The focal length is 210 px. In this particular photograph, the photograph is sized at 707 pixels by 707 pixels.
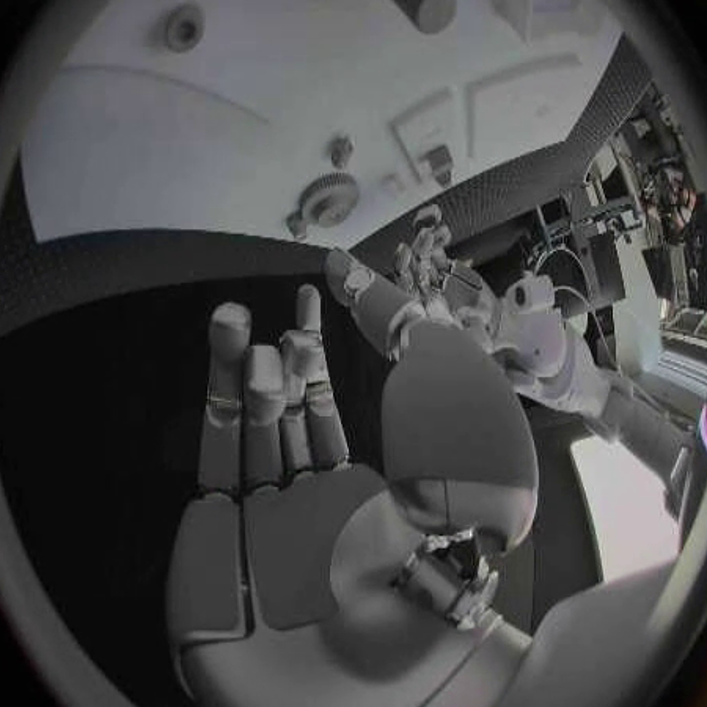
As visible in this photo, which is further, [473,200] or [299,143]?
[473,200]

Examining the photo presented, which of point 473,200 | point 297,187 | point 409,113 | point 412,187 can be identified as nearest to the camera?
point 409,113

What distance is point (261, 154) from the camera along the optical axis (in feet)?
0.37

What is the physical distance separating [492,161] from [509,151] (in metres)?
0.03

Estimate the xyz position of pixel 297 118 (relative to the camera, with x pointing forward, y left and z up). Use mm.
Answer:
(97, 34, 116)

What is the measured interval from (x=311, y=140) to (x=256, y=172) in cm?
4.4

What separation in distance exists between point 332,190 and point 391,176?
73mm

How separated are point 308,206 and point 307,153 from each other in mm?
48

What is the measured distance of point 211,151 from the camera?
0.09m

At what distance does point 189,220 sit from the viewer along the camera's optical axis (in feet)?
0.42

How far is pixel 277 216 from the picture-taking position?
0.614ft

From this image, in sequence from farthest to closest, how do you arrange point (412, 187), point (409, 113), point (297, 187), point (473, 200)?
point (473, 200) → point (412, 187) → point (297, 187) → point (409, 113)

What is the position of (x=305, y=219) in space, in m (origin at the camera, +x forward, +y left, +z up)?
(0.190, 0.047, 0.106)

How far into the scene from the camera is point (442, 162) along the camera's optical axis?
150 millimetres

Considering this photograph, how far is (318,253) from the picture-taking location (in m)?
0.34

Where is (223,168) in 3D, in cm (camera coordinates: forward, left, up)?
(10.6, 8.8, 10.0)

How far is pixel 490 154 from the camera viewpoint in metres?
0.17

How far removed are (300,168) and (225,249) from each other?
0.12 meters

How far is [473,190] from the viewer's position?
0.895 feet

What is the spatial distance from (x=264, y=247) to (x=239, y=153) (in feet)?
0.46

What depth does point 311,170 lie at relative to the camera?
148 millimetres

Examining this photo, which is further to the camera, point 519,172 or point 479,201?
point 479,201
